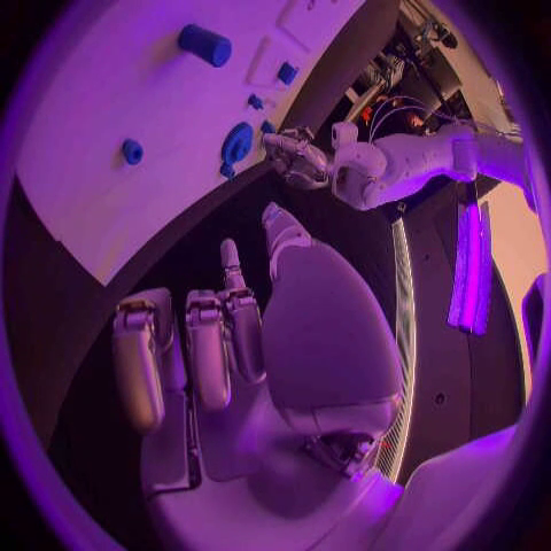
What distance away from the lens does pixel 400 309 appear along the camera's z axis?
131.9 cm

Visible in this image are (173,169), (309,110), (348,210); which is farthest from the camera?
(348,210)

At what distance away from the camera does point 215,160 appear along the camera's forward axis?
0.663 ft

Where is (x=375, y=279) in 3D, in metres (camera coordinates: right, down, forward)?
(0.969, 0.032, 1.239)

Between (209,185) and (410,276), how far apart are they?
209.6 centimetres

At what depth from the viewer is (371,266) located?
1.249m

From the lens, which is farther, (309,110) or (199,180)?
(309,110)

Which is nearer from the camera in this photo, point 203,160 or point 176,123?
point 176,123

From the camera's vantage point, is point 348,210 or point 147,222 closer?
point 147,222

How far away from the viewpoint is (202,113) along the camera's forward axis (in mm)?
116

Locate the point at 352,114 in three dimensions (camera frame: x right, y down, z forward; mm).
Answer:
(761, -1204, 1016)

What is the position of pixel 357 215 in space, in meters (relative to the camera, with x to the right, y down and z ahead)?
(0.877, -0.489, 1.383)

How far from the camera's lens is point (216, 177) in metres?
0.239

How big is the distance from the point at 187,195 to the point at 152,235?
0.072 metres

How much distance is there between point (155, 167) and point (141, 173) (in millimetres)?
16

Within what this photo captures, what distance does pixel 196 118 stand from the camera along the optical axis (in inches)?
4.60

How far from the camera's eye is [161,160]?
0.117 meters

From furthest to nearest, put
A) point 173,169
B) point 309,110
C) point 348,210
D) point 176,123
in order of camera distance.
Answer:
point 348,210 → point 309,110 → point 173,169 → point 176,123

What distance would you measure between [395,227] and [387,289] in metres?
1.187

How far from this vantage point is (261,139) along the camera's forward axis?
0.268 metres

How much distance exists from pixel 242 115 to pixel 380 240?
191.5 centimetres

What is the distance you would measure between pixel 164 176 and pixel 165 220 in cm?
7.2

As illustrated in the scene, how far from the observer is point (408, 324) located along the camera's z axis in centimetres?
117.0
